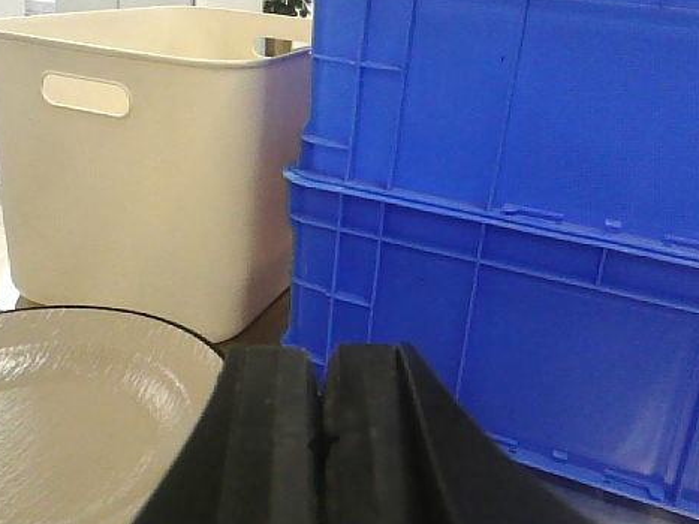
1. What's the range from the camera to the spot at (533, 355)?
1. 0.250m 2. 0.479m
2. 0.479m
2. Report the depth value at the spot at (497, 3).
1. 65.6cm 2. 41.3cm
2. 41.3cm
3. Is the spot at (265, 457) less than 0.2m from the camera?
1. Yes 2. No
1. Yes
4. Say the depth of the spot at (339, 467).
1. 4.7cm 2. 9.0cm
2. 9.0cm
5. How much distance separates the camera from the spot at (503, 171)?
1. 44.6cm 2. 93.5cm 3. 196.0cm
1. 44.6cm
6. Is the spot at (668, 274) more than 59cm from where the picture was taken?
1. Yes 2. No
2. No
